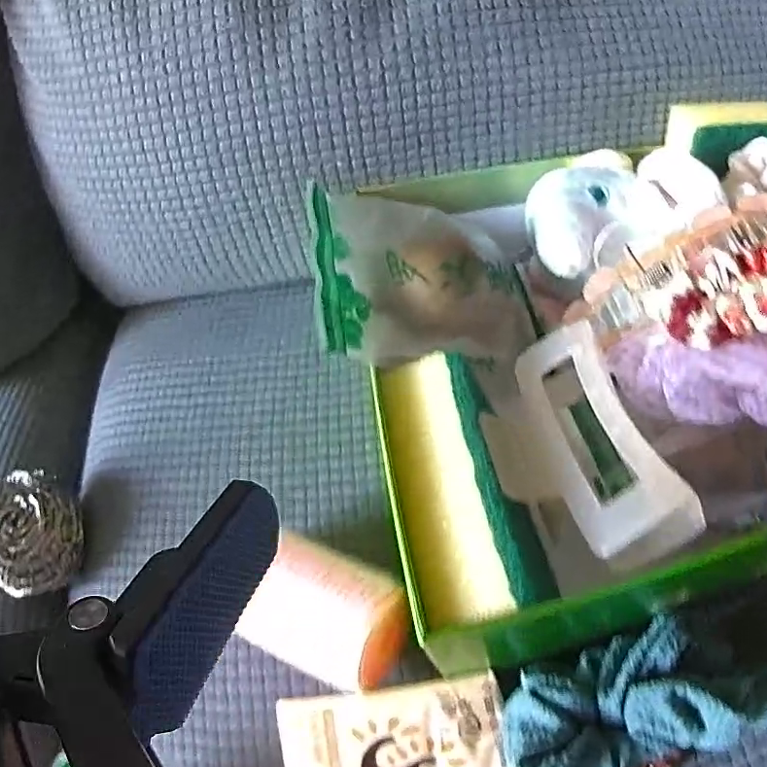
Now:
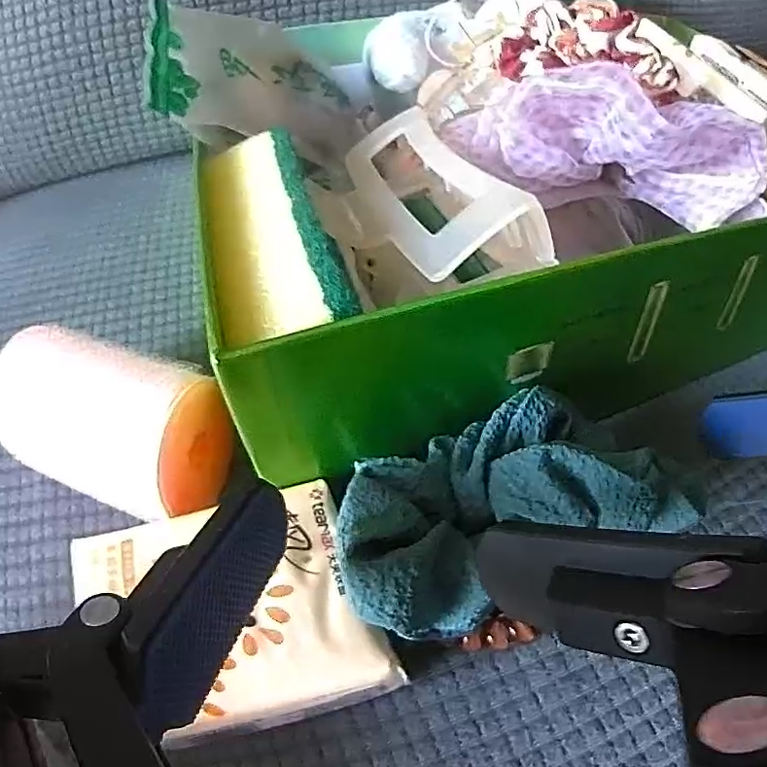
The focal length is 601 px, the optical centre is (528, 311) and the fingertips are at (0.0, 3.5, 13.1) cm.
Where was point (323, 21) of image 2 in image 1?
[482, 167]
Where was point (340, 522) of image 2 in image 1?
[509, 730]
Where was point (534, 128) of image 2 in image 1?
[698, 397]
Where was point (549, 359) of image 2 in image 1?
[688, 595]
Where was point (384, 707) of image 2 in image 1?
out of view
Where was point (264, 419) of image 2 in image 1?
[449, 644]
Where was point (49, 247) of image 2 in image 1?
[214, 377]
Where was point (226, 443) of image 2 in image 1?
[407, 629]
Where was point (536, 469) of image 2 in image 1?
[663, 701]
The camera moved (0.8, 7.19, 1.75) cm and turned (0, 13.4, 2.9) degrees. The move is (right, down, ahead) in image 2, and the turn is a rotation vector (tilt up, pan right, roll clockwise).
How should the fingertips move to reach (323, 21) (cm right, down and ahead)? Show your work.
In image 1: (482, 167)
Lens distortion: too large to triangulate
Depth ≈ 25.0 cm
Right of the camera ≈ -9.8 cm
Down from the camera ≈ -13.8 cm
Offset = (right, down, depth) - fingertips = (-9.8, -13.8, 25.0) - (0.0, 3.5, 13.1) = (-9.8, -17.3, 11.9) cm
Would the fingertips close on that exact spot? no
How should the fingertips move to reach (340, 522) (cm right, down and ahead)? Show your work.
In image 1: (509, 730)
Lens distortion: too large to triangulate
Depth ≈ 11.1 cm
Right of the camera ≈ -3.8 cm
Down from the camera ≈ 4.2 cm
Offset = (right, down, depth) - fingertips = (-3.8, 4.2, 11.1) - (0.0, 3.5, 13.1) = (-3.8, 0.7, -2.0) cm
Would the fingertips close on that exact spot? maybe
